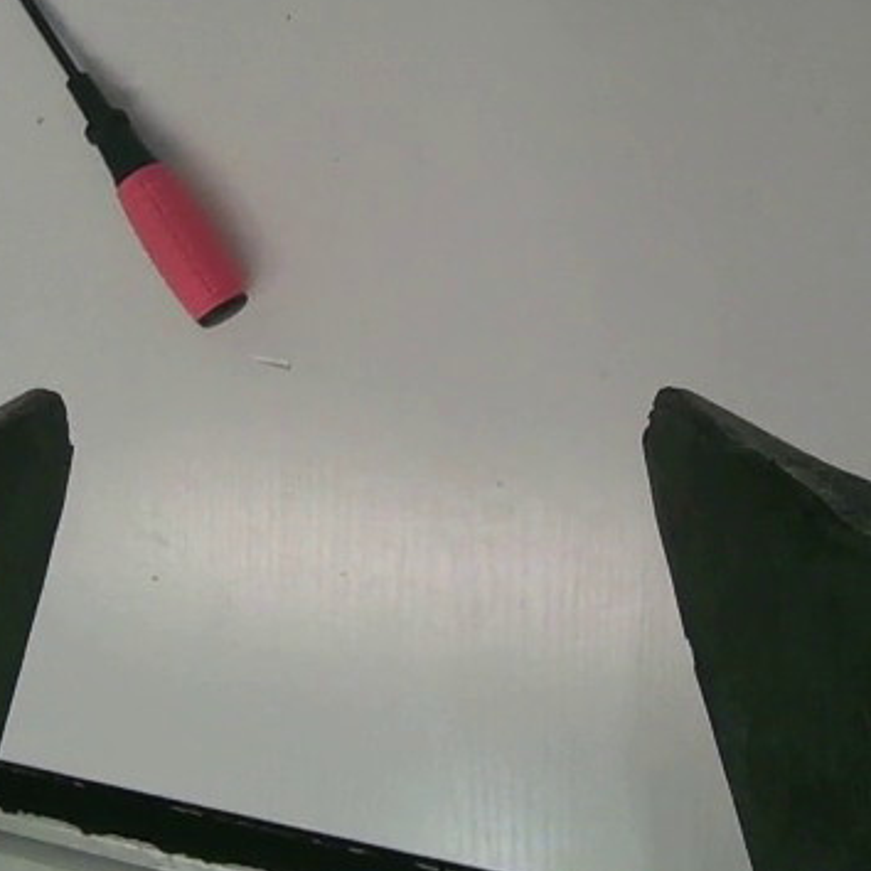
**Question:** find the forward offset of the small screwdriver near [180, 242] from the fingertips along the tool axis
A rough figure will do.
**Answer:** 13 centimetres

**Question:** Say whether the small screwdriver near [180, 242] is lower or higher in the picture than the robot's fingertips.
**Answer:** higher

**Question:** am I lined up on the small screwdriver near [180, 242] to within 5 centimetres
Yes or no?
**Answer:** no

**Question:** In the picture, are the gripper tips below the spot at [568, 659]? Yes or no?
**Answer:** no

